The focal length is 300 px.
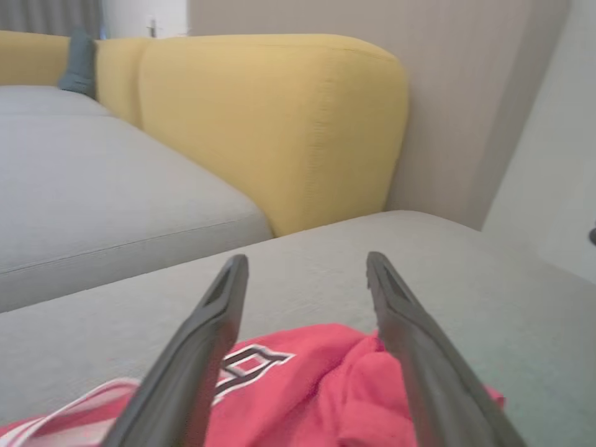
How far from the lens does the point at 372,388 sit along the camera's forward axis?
0.164m

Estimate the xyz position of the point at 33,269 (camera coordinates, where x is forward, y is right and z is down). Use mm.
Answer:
(392, -347, 60)

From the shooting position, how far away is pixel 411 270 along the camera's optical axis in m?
0.395

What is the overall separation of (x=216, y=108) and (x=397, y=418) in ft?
2.678

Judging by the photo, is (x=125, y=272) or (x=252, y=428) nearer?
(x=252, y=428)

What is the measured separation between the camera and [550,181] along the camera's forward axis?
1.941 ft

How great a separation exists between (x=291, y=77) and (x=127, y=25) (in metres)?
2.348

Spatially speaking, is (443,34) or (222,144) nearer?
(443,34)

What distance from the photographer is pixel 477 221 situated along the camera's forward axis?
696mm

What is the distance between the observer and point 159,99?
3.707 ft

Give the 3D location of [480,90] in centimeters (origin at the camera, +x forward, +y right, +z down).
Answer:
(60.4, 36.8, -26.8)

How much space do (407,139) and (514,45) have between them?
270 millimetres

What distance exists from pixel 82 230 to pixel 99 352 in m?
0.287

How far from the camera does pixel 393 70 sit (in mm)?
629

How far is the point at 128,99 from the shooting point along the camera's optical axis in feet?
4.612

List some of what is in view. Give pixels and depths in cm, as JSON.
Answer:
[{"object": "yellow sofa backrest", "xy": [280, 124], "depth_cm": 62.2}, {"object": "garment", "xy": [305, 385], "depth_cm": 17.8}]

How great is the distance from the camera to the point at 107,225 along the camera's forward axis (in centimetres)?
47.1

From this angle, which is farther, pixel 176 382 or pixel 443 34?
pixel 443 34
